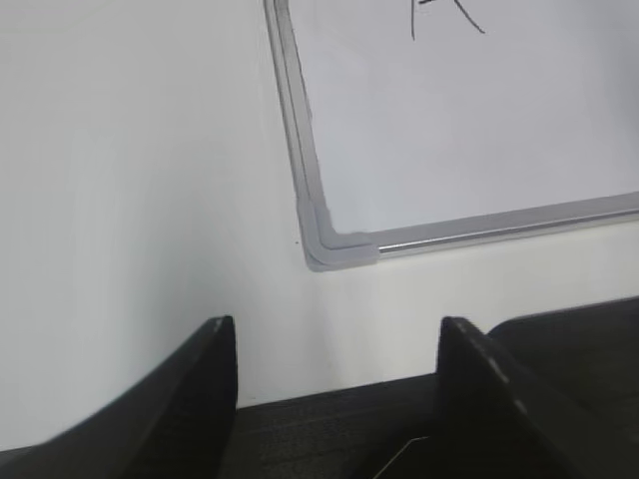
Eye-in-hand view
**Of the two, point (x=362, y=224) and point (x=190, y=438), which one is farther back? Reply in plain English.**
Point (x=362, y=224) is further away.

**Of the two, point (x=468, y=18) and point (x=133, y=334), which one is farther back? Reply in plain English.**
Point (x=468, y=18) is further away.

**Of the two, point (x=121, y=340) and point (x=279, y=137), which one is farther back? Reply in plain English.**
Point (x=279, y=137) is further away.

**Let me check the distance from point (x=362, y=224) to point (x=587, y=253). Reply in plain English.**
Just about 0.155 meters.

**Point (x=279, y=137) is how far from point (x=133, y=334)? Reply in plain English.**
About 0.170 meters.

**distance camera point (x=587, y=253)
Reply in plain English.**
It's about 0.340 meters away.

